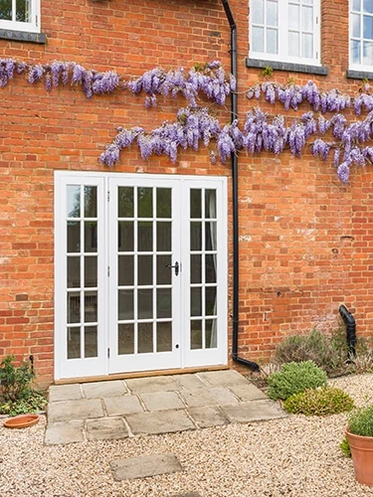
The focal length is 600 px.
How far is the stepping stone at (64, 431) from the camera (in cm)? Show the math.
Edge pixels: (44, 434), (83, 431)
Physical span ≈ 33.1 cm
Span in pixels = √((83 − 44)² + (434 − 431)²) = 39 px
Depth = focal length × physical span ÷ span in pixels = 600 × 33.1 ÷ 39 = 509.2 cm
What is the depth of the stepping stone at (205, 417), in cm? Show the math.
Edge pixels: (187, 410), (229, 422)
Physical span ≈ 40.7 cm
Span in pixels = √((229 − 187)² + (422 − 410)²) = 44 px
Depth = focal length × physical span ÷ span in pixels = 600 × 40.7 ÷ 44 = 555.0 cm
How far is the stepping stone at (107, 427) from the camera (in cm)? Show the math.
Edge pixels: (85, 431), (127, 428)
Physical span ≈ 36.7 cm
Span in pixels = √((127 − 85)² + (431 − 428)²) = 42 px
Depth = focal length × physical span ÷ span in pixels = 600 × 36.7 ÷ 42 = 524.3 cm
